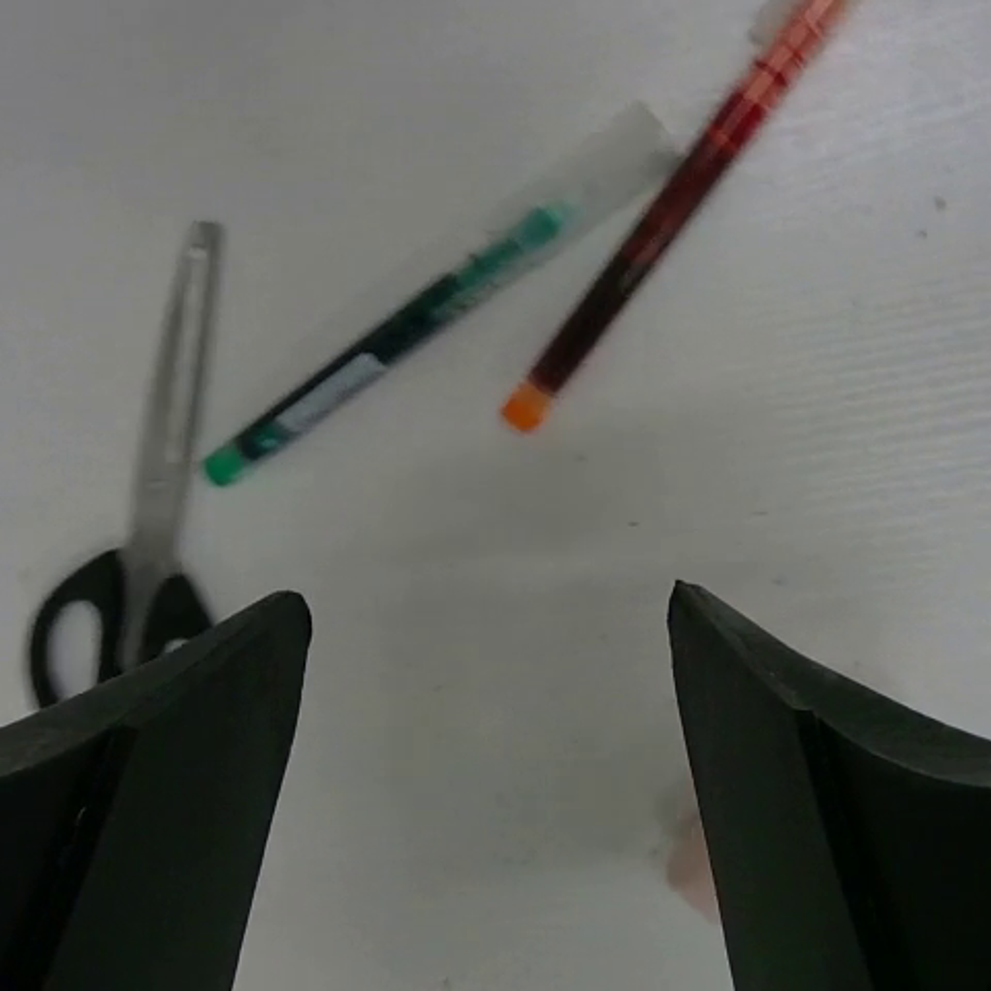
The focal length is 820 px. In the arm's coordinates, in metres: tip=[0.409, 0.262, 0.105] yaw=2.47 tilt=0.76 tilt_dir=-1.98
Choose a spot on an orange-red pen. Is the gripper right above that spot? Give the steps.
Orange-red pen: at (797, 40)
Spot straight below the gripper: (556, 542)
Error right in the picture: about 0.055 m
Error up in the picture: about 0.111 m
Picture right, in the arm's axes = (cos(yaw), sin(yaw)) = (cos(2.47), sin(2.47)) = (-0.783, 0.622)
Picture up, in the arm's axes = (-sin(yaw), cos(yaw)) = (-0.622, -0.783)
Move = error right * picture right + error up * picture up = 0.055 * (-0.783, 0.622) + 0.111 * (-0.622, -0.783) = (-0.112, -0.053) m
New position = tip + move = (0.409, 0.262) + (-0.112, -0.053) = (0.297, 0.209) m
Length of the move = sqrt((-0.112)^2 + (-0.053)^2) = 0.124 m
Lined up (within 0.02 m)? 0.124 >= 0.02, so no
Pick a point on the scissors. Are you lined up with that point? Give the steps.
Scissors: at (147, 603)
Spot straight below the gripper: (556, 542)
Error right in the picture: about -0.116 m
Error up in the picture: about -0.021 m
Picture right, in the arm's axes = (cos(yaw), sin(yaw)) = (cos(2.47), sin(2.47)) = (-0.783, 0.622)
Picture up, in the arm's axes = (-sin(yaw), cos(yaw)) = (-0.622, -0.783)
Move = error right * picture right + error up * picture up = -0.116 * (-0.783, 0.622) + (-0.021) * (-0.622, -0.783) = (0.104, -0.056) m
New position = tip + move = (0.409, 0.262) + (0.104, -0.056) = (0.513, 0.206) m
Length of the move = sqrt(0.104^2 + (-0.056)^2) = 0.118 m
Lined up (within 0.02 m)? 0.118 >= 0.02, so no
